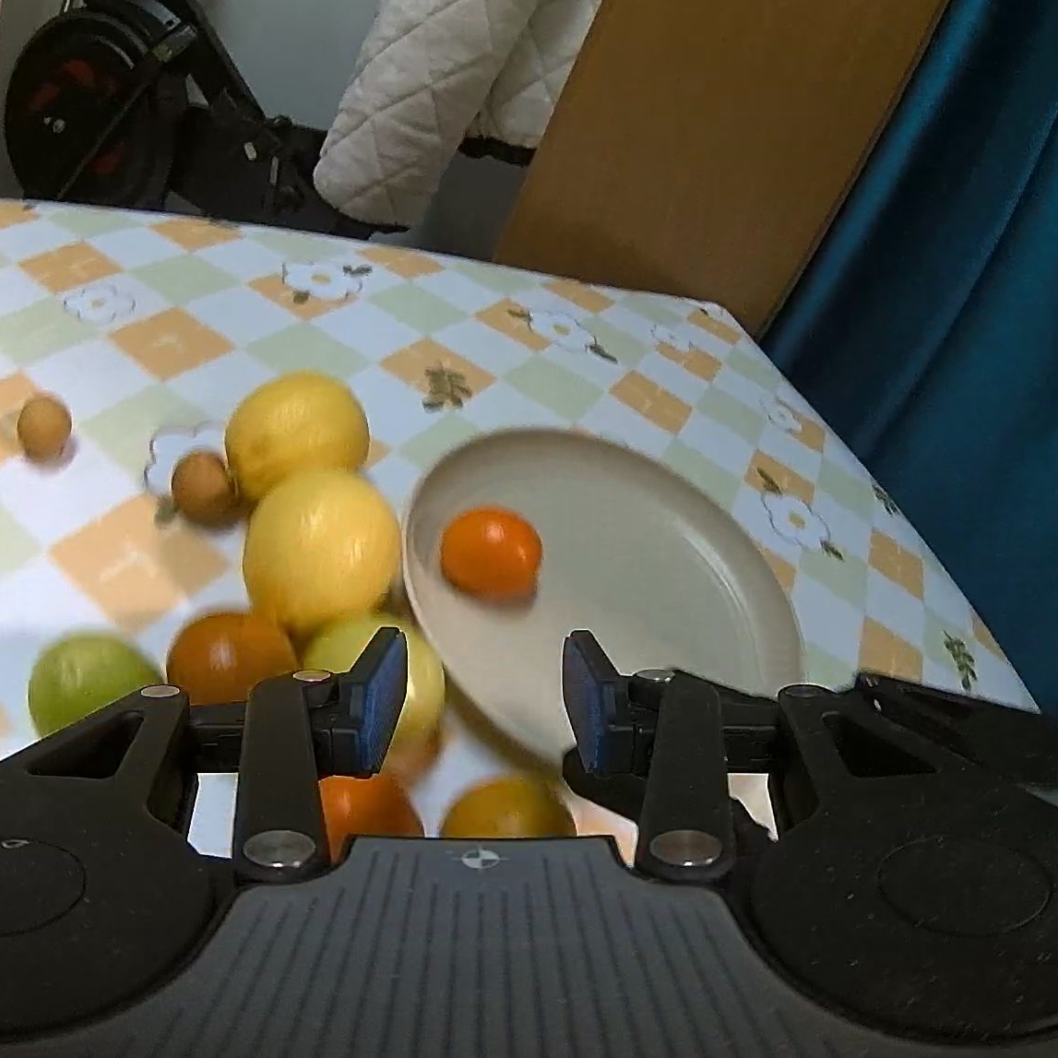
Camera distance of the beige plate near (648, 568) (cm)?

33.5 cm

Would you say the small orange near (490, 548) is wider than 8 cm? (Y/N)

N

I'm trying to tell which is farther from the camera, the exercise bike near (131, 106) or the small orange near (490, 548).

the exercise bike

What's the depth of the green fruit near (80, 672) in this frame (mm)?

163 mm

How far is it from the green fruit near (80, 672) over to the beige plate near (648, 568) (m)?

0.259 m

